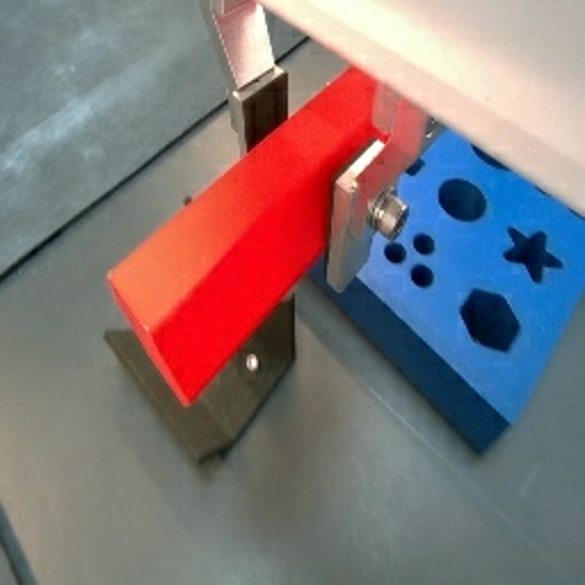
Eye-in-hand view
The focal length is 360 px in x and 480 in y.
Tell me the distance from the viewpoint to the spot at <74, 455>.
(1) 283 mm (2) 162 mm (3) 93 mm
(1)

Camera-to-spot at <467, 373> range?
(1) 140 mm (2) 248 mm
(2)

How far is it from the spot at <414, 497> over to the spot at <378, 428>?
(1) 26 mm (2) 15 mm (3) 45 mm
(3)

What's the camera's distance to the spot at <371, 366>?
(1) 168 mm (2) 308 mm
(2)

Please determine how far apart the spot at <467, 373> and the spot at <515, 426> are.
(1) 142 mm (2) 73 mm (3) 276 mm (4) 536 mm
(2)

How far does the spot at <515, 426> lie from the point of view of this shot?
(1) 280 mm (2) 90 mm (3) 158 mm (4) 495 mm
(1)

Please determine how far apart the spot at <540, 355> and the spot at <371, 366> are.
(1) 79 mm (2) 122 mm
(2)

